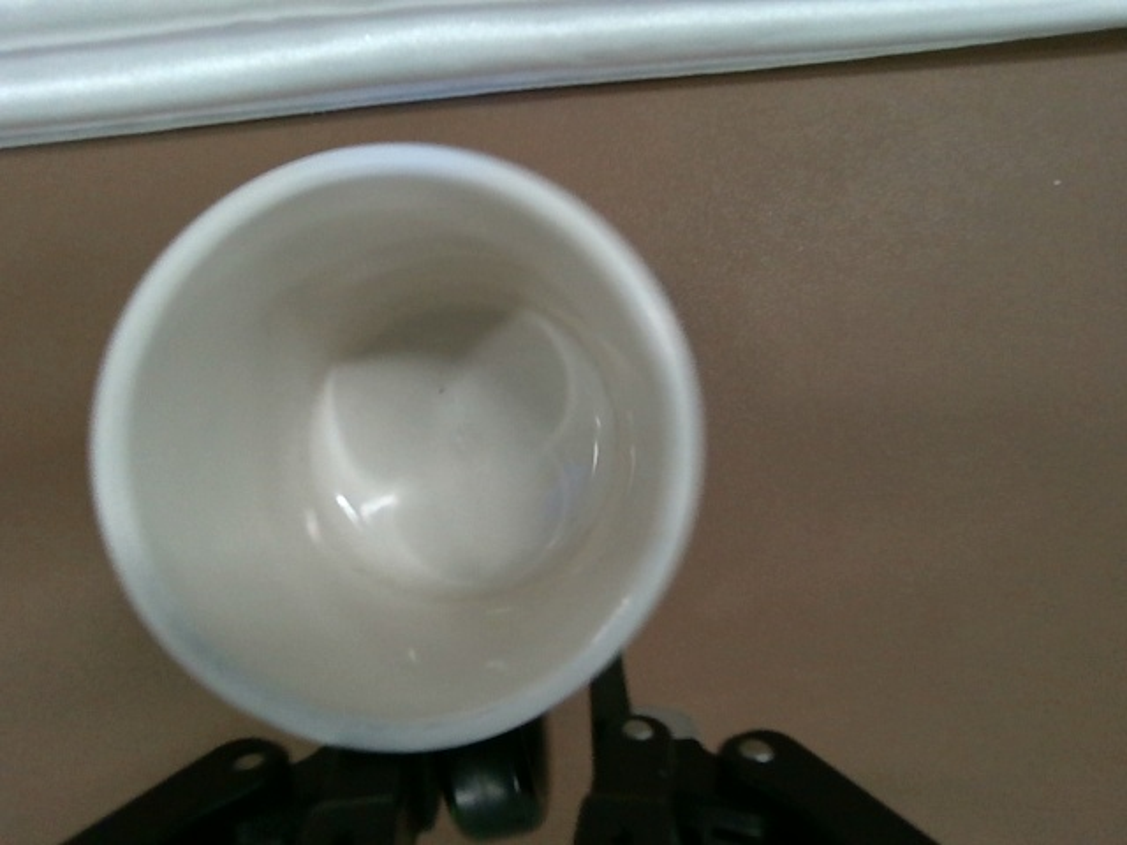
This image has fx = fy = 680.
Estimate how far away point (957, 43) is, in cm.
19.3
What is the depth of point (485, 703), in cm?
12.5
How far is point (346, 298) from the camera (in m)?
0.163
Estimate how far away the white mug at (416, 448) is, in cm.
18.6
